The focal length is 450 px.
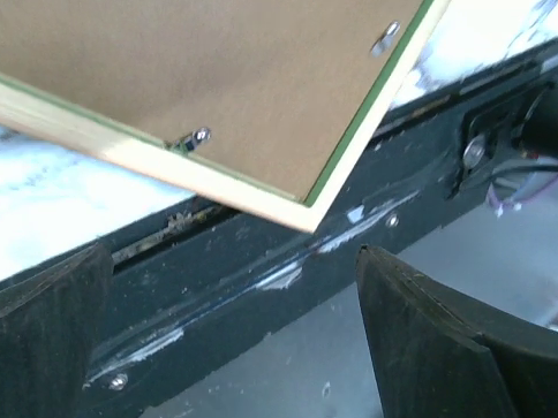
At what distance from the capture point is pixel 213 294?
300 mm

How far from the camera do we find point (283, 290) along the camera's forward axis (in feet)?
1.111

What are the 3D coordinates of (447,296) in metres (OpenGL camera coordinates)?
(0.036, -0.019, -0.099)

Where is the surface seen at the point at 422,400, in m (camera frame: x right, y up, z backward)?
(0.030, -0.040, -0.095)

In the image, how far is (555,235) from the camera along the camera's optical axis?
0.645 meters

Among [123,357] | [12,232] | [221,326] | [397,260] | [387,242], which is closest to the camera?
[397,260]

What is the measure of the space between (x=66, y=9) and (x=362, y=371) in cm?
43.9

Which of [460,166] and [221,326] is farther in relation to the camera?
[460,166]

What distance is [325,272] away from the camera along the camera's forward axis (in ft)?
1.181

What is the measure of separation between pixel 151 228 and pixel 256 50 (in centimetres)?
11.2

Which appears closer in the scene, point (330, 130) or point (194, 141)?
point (194, 141)

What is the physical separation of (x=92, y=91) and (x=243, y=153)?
89mm

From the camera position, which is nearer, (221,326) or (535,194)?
(221,326)

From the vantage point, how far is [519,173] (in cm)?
45.0

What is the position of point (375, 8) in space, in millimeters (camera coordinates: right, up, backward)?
(55, 114, -257)

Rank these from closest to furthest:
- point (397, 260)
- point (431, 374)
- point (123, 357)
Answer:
point (431, 374) → point (397, 260) → point (123, 357)

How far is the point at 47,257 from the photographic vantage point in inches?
8.55

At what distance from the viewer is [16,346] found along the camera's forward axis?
8.6 cm

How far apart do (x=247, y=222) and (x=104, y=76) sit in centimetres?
13.4

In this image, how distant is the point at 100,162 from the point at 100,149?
0.021 meters

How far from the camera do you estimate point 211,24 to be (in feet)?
0.672

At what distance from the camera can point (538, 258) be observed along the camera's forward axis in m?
0.654

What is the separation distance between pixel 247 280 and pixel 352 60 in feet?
0.520
